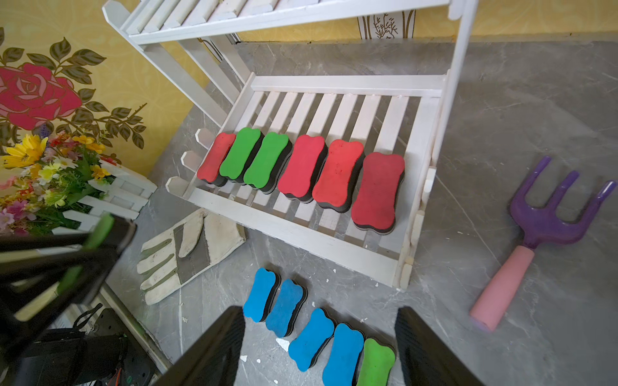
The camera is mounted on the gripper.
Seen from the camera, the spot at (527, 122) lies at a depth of 32 centimetres.
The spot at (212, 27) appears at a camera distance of 16 centimetres.
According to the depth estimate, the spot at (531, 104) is 33 centimetres from the camera.
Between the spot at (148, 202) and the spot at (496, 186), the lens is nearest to the spot at (496, 186).
